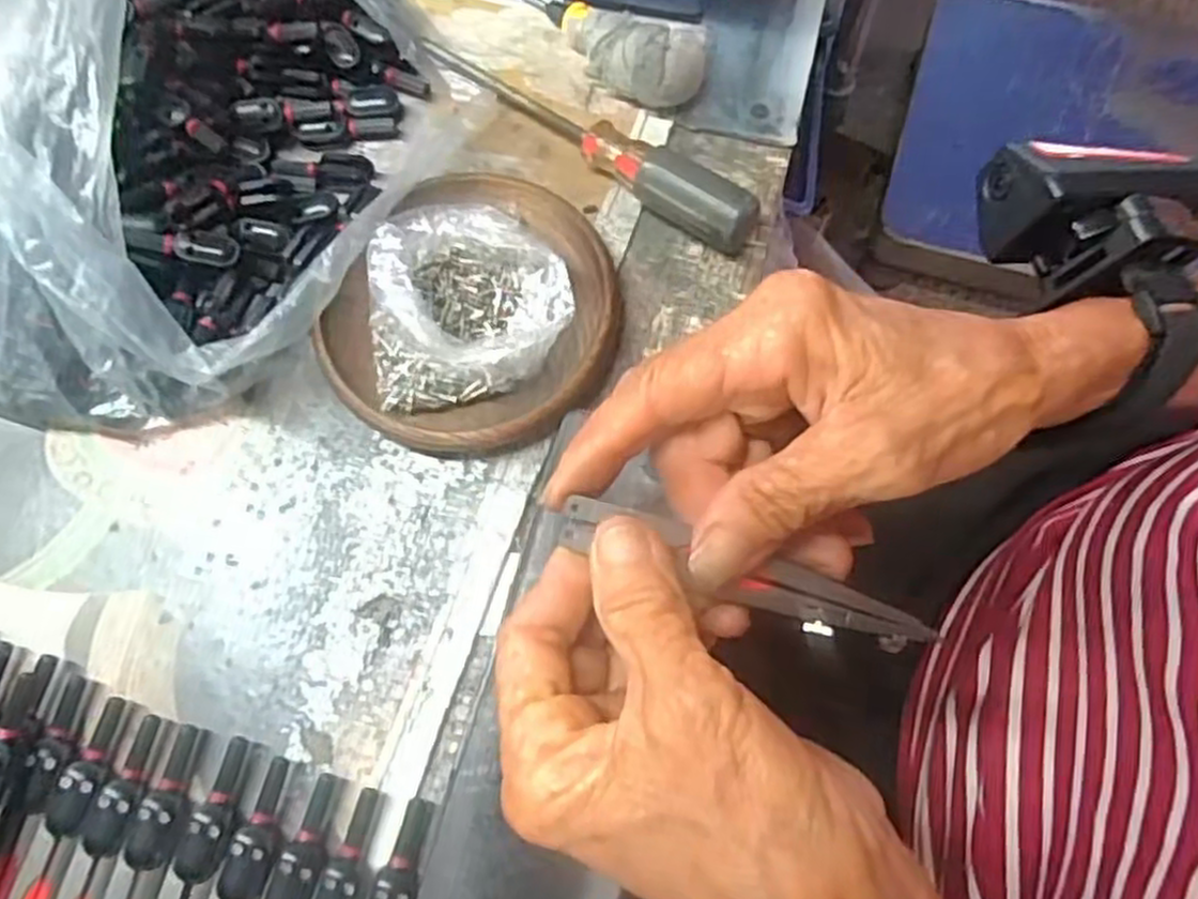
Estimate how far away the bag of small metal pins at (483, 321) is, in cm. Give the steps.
Edge pixels: (368, 308), (575, 308)
Actual span across the line of sight ~ 7.8 cm
Span in the image = 575 - 368 = 207 px
Focal length ~ 820 px
Distance = focal length * actual span / span in the image = 820 * 7.8 / 207 = 30.9 cm
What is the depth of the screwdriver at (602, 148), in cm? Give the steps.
Edge pixels: (424, 46), (753, 231)
Actual span across the line of sight ~ 15.8 cm
Span in the image = sqrt((753 - 424)**2 + (231 - 46)**2) = 377 px
Distance = focal length * actual span / span in the image = 820 * 15.8 / 377 = 34.4 cm
